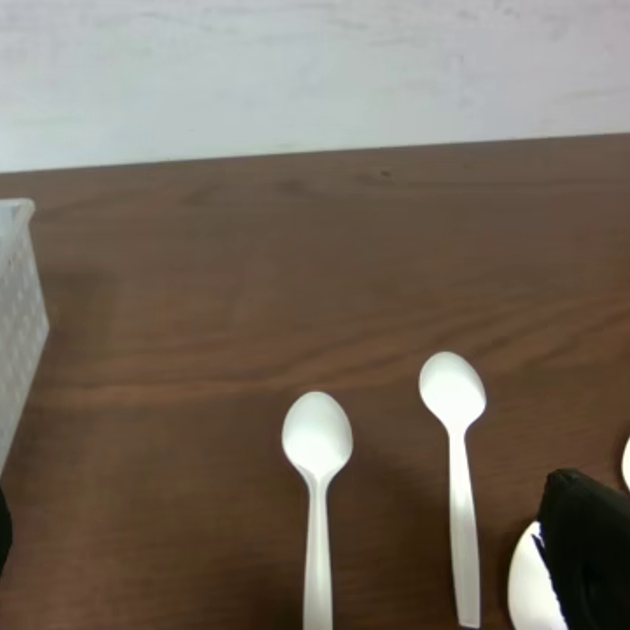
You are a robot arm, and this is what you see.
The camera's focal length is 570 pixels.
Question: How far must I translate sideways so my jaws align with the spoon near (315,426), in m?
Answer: I'd say 0.028 metres to the right.

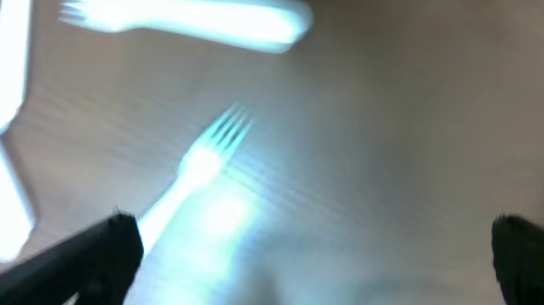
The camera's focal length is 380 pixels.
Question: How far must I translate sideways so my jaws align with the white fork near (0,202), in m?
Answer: I'd say 0.219 metres to the left.

